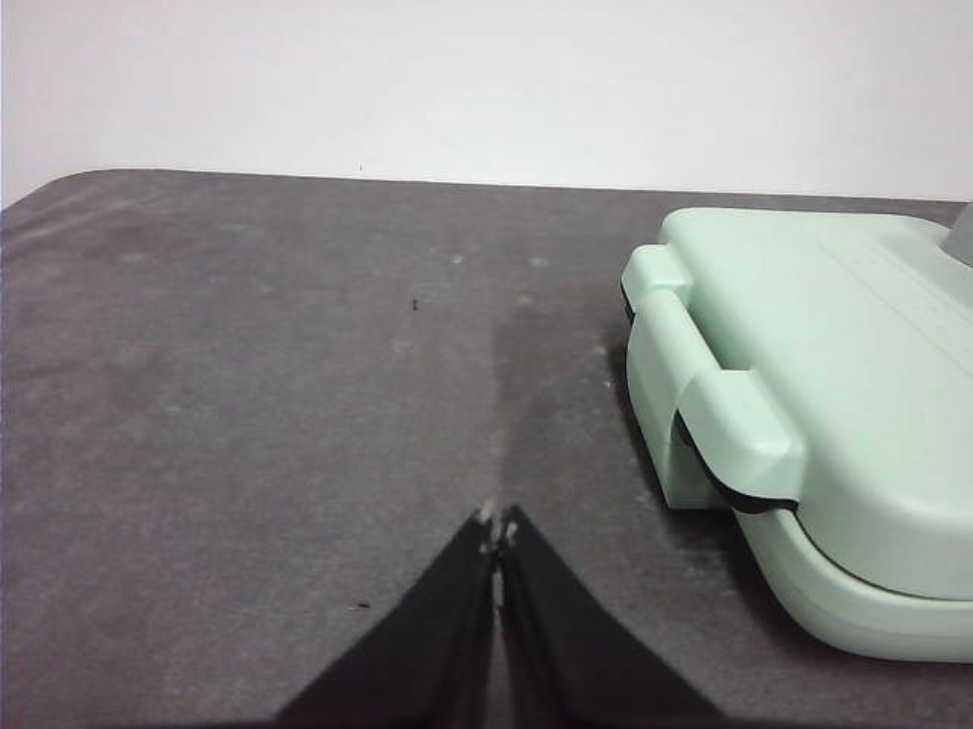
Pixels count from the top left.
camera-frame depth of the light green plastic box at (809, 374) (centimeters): 24.0
